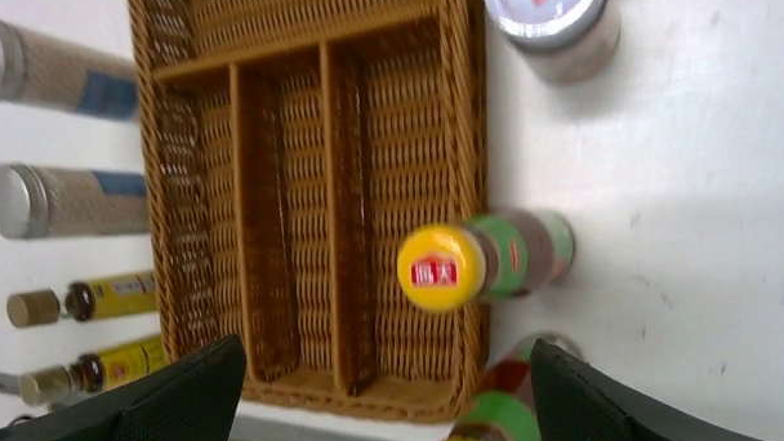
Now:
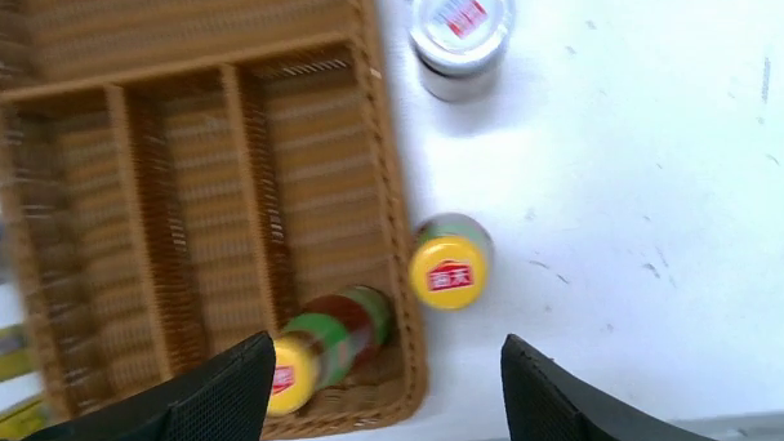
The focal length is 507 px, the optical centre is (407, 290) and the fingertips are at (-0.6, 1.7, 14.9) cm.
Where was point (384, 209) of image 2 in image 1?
[452, 198]
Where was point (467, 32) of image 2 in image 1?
out of view
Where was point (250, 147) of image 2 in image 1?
[339, 126]
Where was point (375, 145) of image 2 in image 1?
[449, 127]
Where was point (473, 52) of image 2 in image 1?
[555, 21]
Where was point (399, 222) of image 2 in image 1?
[462, 213]
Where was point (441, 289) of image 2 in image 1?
[426, 287]
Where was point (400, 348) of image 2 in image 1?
[453, 347]
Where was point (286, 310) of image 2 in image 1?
[361, 289]
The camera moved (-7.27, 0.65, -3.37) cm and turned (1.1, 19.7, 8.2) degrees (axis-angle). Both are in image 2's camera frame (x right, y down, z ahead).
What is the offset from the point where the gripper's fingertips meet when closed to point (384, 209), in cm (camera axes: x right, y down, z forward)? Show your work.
In image 1: (452, 198)
Lens distortion: small
Corrected for the turn = (452, 198) rotated by (-1.1, -19.7, -8.2) degrees = (262, 212)
Disparity in x = 262 − 384 = -122 px
Pixels from centre = 262 − 407 = -145 px
Depth = (focal length × move right − pixels from centre × move ahead) ÷ disparity = (507 × (-7.27) − (-145) × (-3.37)) ÷ (-122) = (-3685.89 − 488.65) ÷ (-122) = -4174.54 ÷ (-122) = 34.2 cm
Right of the camera = (x − centre x) × depth ÷ focal length = (384 − 407) × 34.2 ÷ 507 = -1.6 cm
Down from the camera = (y − centre y) × depth ÷ focal length = (209 − 290) × 34.2 ÷ 507 = -5.5 cm
Offset = (right, down, depth) − fingertips = (-1.6, -5.5, 34.2) − (-0.6, 1.7, 14.9) = (-1.0, -7.2, 19.3) cm
Between the fingers? no
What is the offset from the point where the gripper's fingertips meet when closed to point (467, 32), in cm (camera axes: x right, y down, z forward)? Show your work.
In image 1: out of view, so can't triangulate
Depth ≈ 29.0 cm
Right of the camera = (x − centre x) × depth ÷ focal length = (467 − 407) × 29.0 ÷ 507 = 3.4 cm
Down from the camera = (y − centre y) × depth ÷ focal length = (32 − 290) × 29.0 ÷ 507 = -14.8 cm
Offset = (right, down, depth) − fingertips = (3.4, -14.8, 29.0) − (-0.6, 1.7, 14.9) = (4.0, -16.5, 14.1) cm
Between the fingers? no
